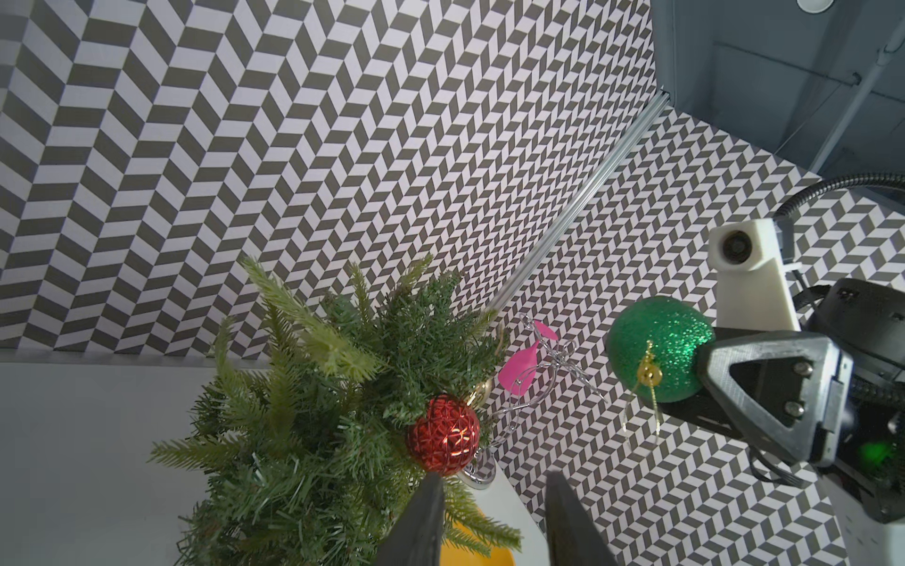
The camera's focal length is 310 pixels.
For the jaws to reach the green bauble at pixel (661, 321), they need to travel 3.9 inches to the right, 0.1 inches up and 3.3 inches forward.
Ignoring sideways offset, the red patterned ornament is ahead of the fingertips along the gripper's pointing direction by 3.7 inches.
The left/right gap between the gripper fingers and the red patterned ornament measures 0.8 inches to the left.
